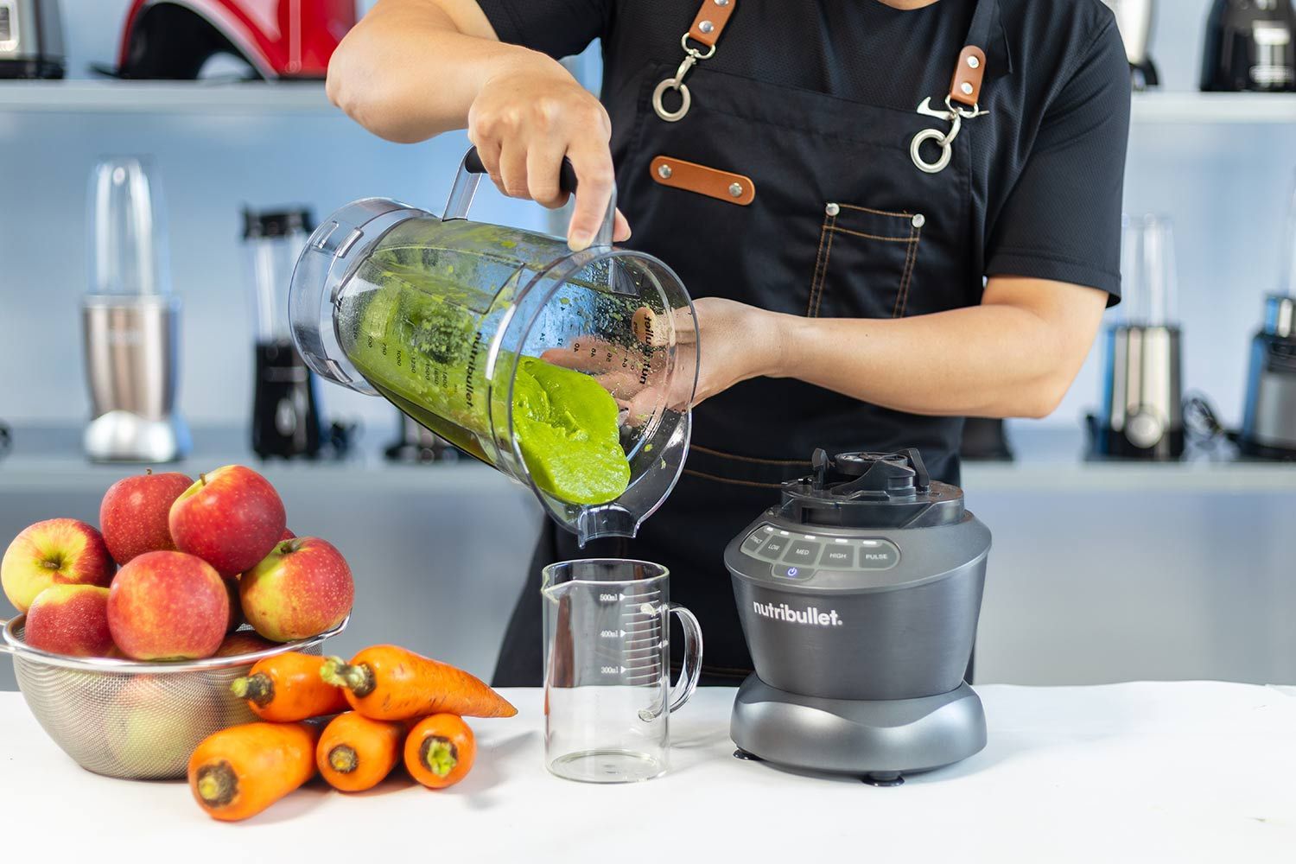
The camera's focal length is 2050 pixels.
The front-to-back separation from the red apple near (168, 607) back to point (828, 298) is 0.47 metres.
The front-to-back separation from the carrot near (411, 687) back to point (889, 192) is 0.42 metres.
As far as I can tell, the stainless steel blender near (860, 620) is 1.23 metres from the camera.
